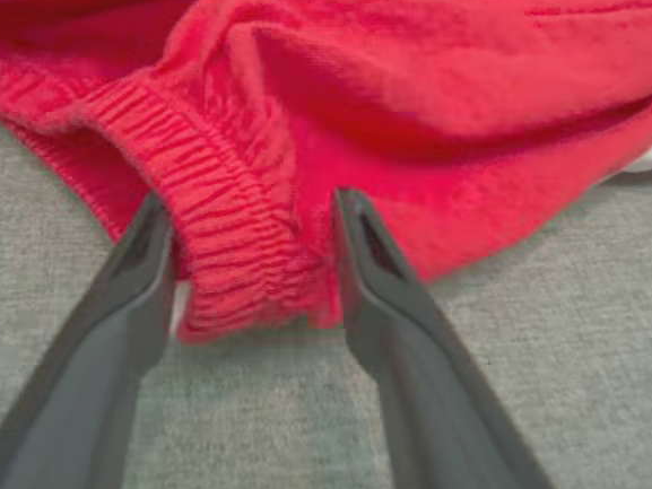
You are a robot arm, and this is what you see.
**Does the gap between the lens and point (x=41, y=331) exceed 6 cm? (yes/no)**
Yes.

